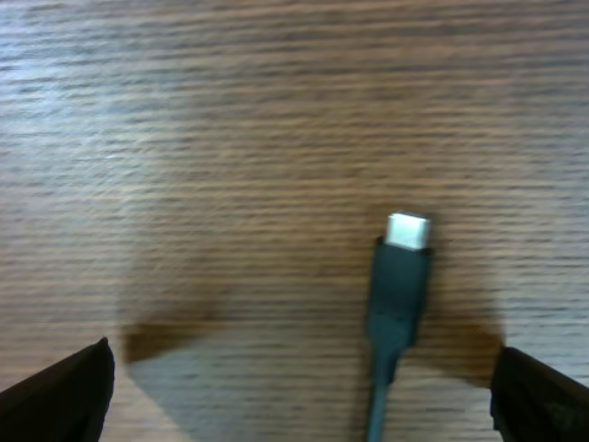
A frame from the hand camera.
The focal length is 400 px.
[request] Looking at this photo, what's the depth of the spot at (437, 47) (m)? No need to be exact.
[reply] It's 0.08 metres away.
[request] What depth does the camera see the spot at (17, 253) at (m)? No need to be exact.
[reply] About 0.10 metres from the camera.
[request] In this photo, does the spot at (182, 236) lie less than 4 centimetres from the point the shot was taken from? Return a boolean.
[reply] false
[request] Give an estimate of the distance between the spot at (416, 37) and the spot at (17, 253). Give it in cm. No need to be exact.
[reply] Approximately 10 centimetres.
